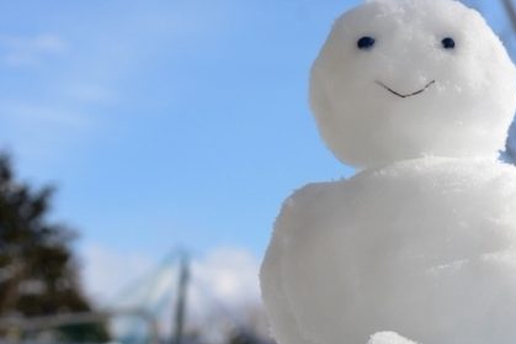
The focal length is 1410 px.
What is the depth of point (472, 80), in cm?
89.8
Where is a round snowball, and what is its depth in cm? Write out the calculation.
Location: (411, 83)
Opposite edges: (310, 85), (515, 80)
Span in the image = sqrt((515 - 310)**2 + (85 - 80)**2) = 205 px
Real span ~ 13.1 cm
Distance from the camera = focal length * real span / span in the image = 1410 * 13.1 / 205 = 90.1 cm
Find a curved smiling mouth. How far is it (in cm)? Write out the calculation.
Location: (405, 95)
Opposite edges: (378, 84), (435, 81)
Span in the image = sqrt((435 - 378)**2 + (84 - 81)**2) = 57 px
Real span ~ 3.6 cm
Distance from the camera = focal length * real span / span in the image = 1410 * 3.6 / 57 = 89.1 cm
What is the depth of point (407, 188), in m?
0.86
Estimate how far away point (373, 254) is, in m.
0.84
